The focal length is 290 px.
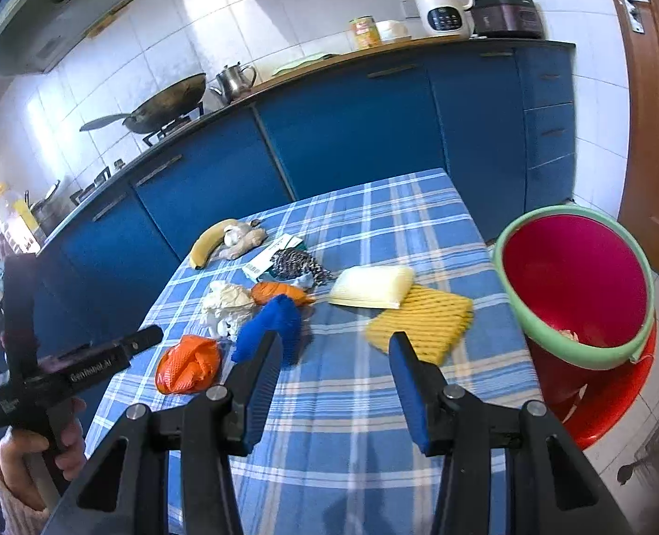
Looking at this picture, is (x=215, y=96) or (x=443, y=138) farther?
(x=215, y=96)

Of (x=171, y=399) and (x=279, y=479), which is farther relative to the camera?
(x=171, y=399)

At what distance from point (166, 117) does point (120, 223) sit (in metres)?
0.36

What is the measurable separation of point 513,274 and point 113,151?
1.46m

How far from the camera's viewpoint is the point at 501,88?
0.66 meters

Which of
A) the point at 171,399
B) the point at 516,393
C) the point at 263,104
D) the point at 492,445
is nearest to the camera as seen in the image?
the point at 492,445

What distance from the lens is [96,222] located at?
24.45 inches

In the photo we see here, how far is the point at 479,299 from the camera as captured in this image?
251 mm

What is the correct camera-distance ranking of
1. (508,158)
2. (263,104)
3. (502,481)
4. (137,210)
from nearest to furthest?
(502,481)
(263,104)
(137,210)
(508,158)

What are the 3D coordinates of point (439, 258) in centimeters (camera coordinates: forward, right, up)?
(31.4, 12.7, 1.1)

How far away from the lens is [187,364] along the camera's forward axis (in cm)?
26.8

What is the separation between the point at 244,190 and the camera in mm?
699

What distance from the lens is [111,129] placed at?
0.87m

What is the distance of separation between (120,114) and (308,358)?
2.643 ft

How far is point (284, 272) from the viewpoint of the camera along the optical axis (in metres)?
0.36

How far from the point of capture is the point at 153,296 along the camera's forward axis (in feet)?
2.62

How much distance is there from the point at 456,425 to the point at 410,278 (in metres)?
0.22

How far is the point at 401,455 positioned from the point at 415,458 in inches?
0.44

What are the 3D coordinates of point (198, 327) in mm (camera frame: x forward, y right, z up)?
(370, -187, -85)

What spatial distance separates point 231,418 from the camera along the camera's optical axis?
71 mm

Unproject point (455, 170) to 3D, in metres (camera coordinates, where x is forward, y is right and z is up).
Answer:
(0.801, 0.397, 0.305)

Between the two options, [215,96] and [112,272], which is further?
[215,96]

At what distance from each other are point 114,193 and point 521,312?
89.5 centimetres
